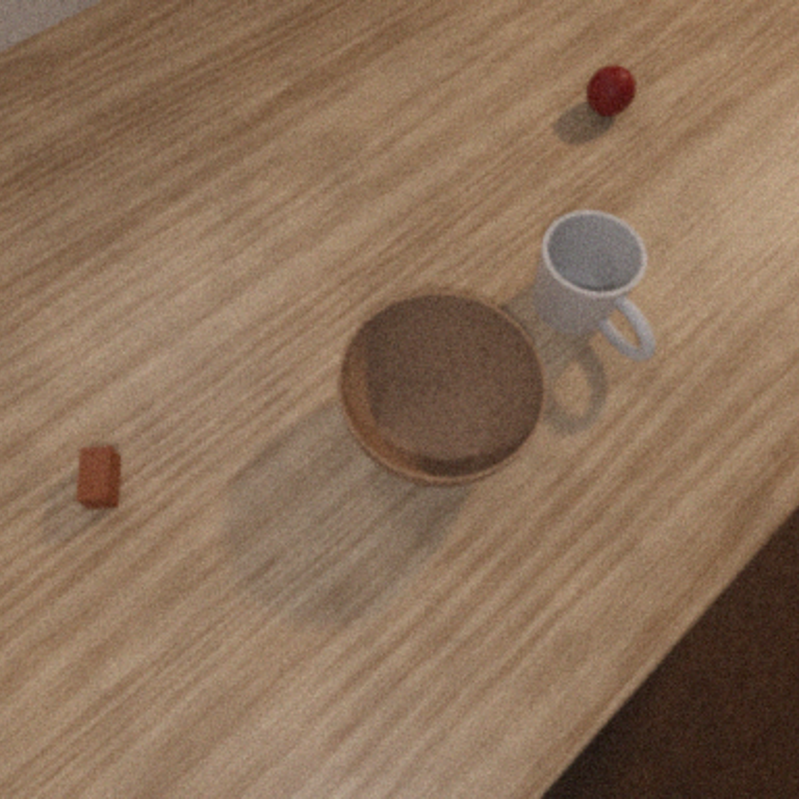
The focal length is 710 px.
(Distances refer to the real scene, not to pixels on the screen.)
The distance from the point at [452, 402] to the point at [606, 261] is 0.16 m.
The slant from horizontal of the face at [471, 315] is 80 degrees.
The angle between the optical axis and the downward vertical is 25 degrees.
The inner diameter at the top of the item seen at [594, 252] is 0.06 m.
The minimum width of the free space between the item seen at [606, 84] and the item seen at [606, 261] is 0.15 m.
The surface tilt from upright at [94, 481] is 90 degrees.
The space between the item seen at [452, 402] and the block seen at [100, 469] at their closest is 0.15 m.
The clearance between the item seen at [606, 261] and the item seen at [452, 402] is 0.05 m.
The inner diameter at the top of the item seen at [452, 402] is 0.12 m.
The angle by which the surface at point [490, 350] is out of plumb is 23 degrees.
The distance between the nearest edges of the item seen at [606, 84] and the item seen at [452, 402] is 0.25 m.
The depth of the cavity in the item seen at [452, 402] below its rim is 0.06 m.
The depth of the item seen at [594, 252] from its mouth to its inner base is 0.06 m.
